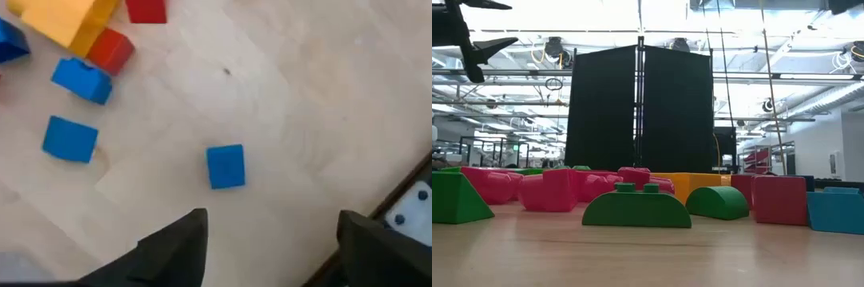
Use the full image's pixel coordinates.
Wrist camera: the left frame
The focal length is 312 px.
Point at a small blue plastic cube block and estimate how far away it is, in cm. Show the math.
Location: (225, 167)
Opposite edges: (223, 145), (226, 187)
Size in pixels = √((226 − 223)² + (187 − 145)²) = 42 px
Physical size ≈ 3.8 cm
Distance = focal length × physical size ÷ size in pixels = 312 × 3.8 ÷ 42 = 28.2 cm
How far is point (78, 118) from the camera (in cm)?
27.6
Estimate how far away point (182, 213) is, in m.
0.296
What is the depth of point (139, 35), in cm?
27.7
